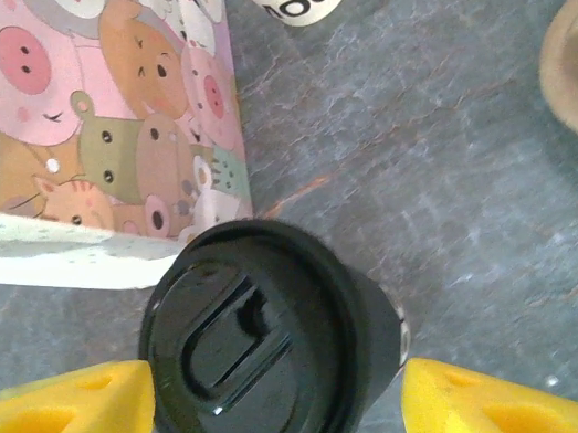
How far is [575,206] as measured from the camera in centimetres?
19.9

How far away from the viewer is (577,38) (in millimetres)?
173

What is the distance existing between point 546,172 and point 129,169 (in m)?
0.194

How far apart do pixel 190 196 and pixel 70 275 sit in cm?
8.2

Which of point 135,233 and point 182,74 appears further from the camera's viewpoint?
point 182,74

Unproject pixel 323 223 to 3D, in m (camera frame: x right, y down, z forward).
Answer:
(0.020, 0.004, 0.260)

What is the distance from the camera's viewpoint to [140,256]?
0.218 meters

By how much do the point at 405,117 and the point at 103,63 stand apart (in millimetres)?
159

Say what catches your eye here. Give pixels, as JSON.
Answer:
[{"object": "black lid", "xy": [238, 355]}]

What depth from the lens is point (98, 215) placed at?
17.2 centimetres

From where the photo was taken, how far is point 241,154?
11.42 inches

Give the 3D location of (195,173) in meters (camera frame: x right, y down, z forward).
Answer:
(-0.051, -0.023, 0.233)

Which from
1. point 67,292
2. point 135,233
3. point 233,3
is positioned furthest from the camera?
point 67,292

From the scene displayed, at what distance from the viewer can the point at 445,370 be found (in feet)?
0.278

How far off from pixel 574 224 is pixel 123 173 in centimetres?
20.3

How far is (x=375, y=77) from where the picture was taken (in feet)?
0.848

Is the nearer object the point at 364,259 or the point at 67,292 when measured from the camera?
the point at 364,259

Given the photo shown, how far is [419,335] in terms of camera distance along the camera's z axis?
223 millimetres
